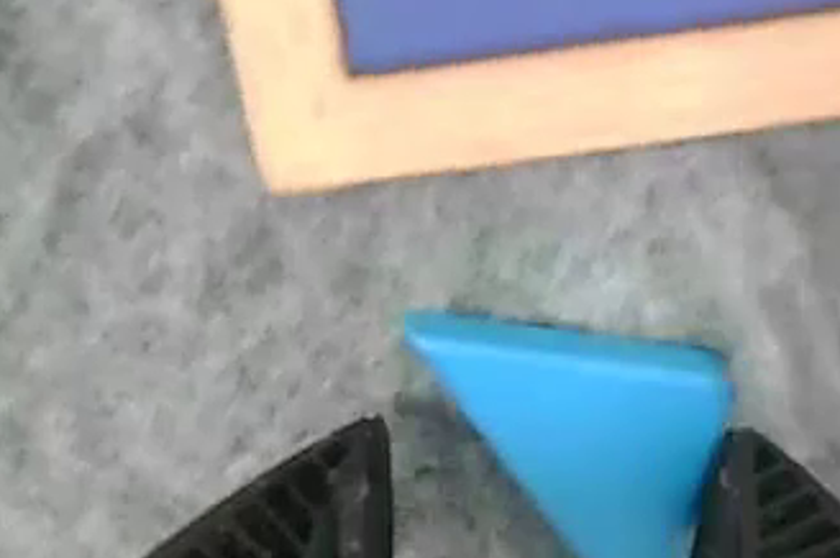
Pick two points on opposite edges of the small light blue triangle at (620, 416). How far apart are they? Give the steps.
True size ≈ 2.4 cm
Opposite edges: (524, 493), (707, 348)
Size in the image = √((707 - 524)² + (493 - 348)²) = 233 px
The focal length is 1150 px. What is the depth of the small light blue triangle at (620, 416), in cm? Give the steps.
Distance from the camera = focal length · true size / size in the image = 1150 · 2.4 / 233 = 11.8 cm
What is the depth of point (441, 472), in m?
0.129
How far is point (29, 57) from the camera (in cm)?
11.0
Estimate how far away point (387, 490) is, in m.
0.120
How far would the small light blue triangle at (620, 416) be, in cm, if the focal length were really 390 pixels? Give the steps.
Distance from the camera = focal length · true size / size in the image = 390 · 2.4 / 233 = 4.0 cm
